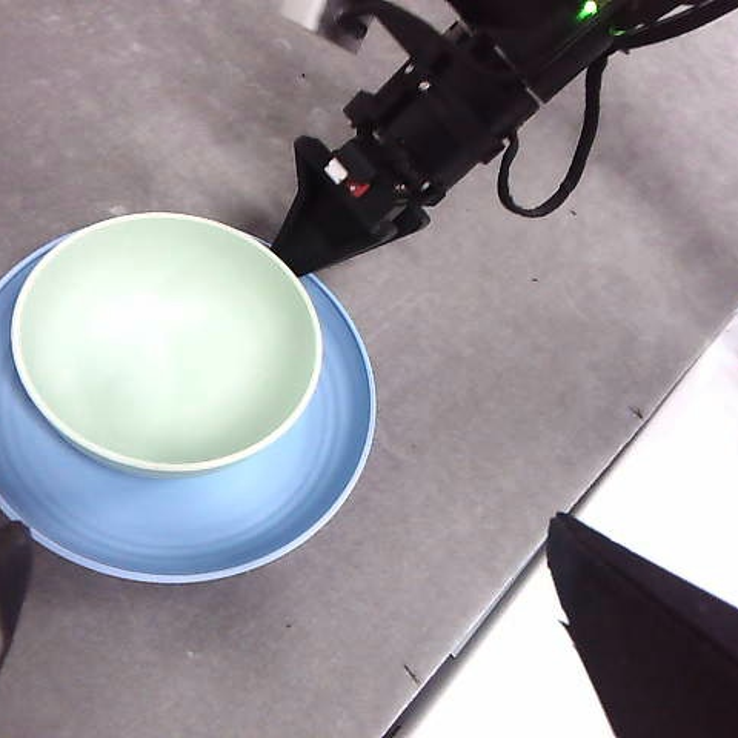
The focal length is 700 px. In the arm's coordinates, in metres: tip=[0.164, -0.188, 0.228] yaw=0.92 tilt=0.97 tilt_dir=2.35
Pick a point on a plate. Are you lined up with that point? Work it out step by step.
Plate: at (174, 531)
Going straight down, the gripper lands at: (201, 719)
Gap right in the image ≈ -0.019 m
Gap up in the image ≈ 0.076 m
Image right, in the arm's axes = (cos(yaw), sin(yaw)) = (cos(0.92), sin(0.92)) = (0.606, 0.796)
Image up, in the arm's axes = (-sin(yaw), cos(yaw)) = (-0.796, 0.606)
Move = gap right * image right + gap up * image up = -0.019 * (0.606, 0.796) + 0.076 * (-0.796, 0.606) = (-0.072, 0.031) m
Goal = tip + move = (0.164, -0.188) + (-0.072, 0.031) = (0.092, -0.157) m
Length of the move = sqrt((-0.072)^2 + 0.031^2) = 0.078 m
Lined up (within 0.02 m)? 0.078 >= 0.02, so no
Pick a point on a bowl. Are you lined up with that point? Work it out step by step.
Bowl: at (168, 339)
Going straight down, the gripper lands at: (201, 719)
Gap right in the image ≈ -0.031 m
Gap up in the image ≈ 0.181 m
Image right, in the arm's axes = (cos(yaw), sin(yaw)) = (cos(0.92), sin(0.92)) = (0.606, 0.796)
Image up, in the arm's axes = (-sin(yaw), cos(yaw)) = (-0.796, 0.606)
Move = gap right * image right + gap up * image up = -0.031 * (0.606, 0.796) + 0.181 * (-0.796, 0.606) = (-0.163, 0.085) m
Goal = tip + move = (0.164, -0.188) + (-0.163, 0.085) = (0.001, -0.103) m
Length of the move = sqrt((-0.163)^2 + 0.085^2) = 0.184 m
Lined up (within 0.02 m)? 0.184 >= 0.02, so no
